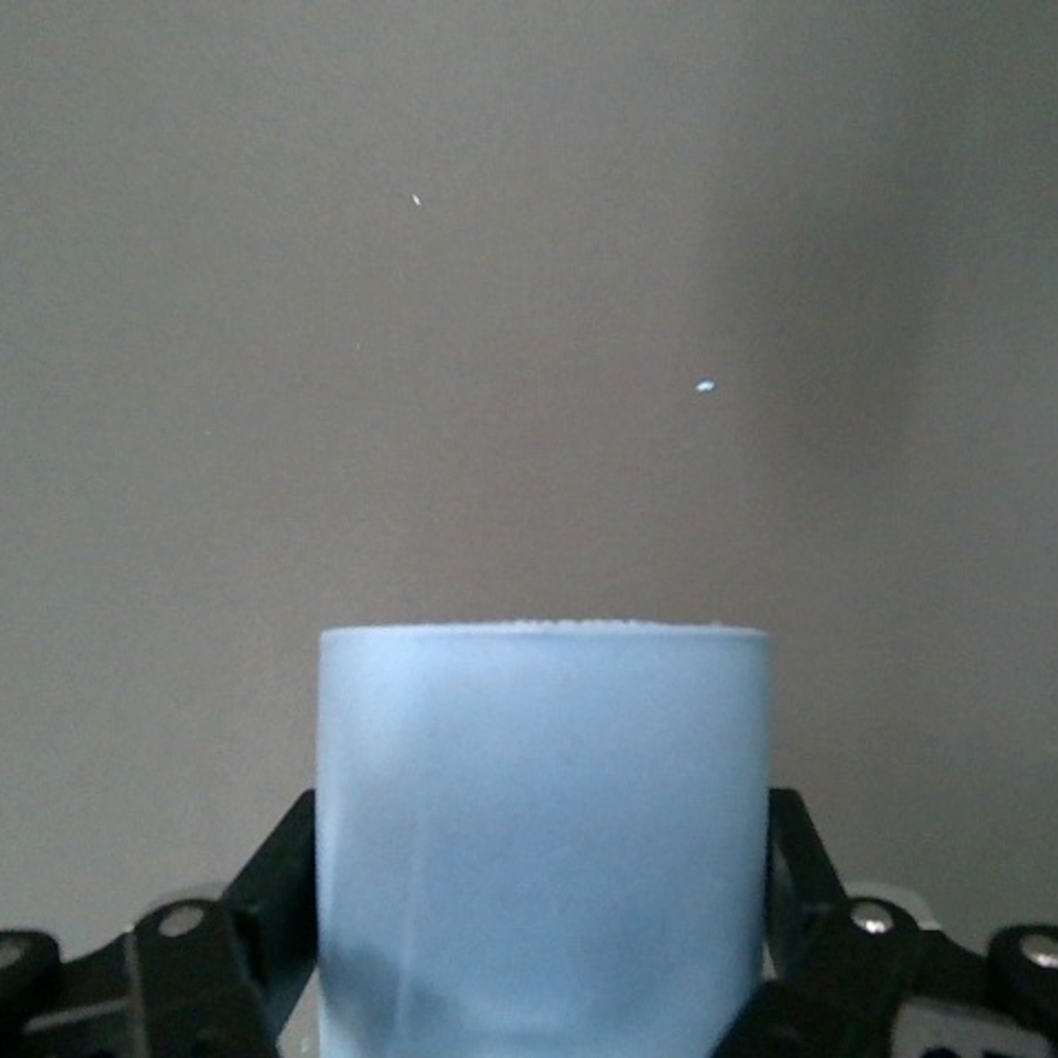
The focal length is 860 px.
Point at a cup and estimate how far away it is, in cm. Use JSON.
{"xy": [543, 794], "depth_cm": 10.5}
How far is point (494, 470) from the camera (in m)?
0.413
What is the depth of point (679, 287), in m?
0.401
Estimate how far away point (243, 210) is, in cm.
39.4
